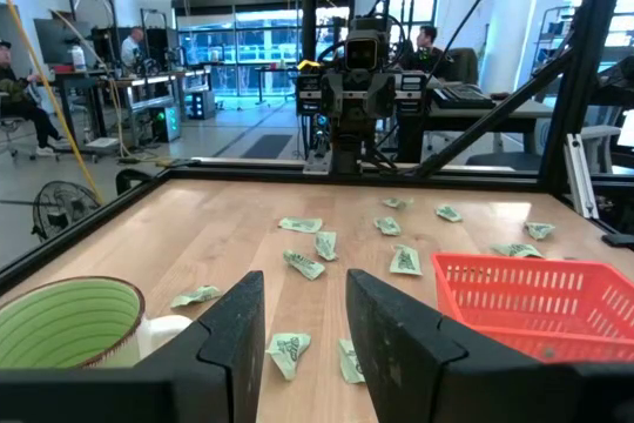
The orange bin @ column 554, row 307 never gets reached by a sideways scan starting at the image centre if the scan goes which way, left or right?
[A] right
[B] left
B
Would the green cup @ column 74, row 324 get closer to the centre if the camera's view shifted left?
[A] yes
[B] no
A
